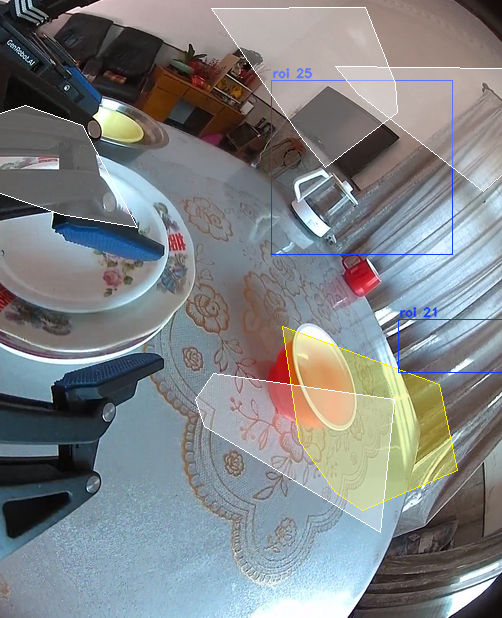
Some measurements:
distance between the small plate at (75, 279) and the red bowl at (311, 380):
25.7cm
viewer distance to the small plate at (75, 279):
14.0cm
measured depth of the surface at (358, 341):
51.1cm
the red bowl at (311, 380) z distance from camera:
28.2cm
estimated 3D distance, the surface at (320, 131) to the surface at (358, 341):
222.9cm
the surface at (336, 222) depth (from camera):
66.9cm
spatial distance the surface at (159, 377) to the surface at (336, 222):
65.7cm
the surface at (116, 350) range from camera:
12.1cm
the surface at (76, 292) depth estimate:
13.5cm
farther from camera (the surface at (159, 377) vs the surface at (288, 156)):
the surface at (288, 156)
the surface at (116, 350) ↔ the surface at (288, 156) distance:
246.7cm
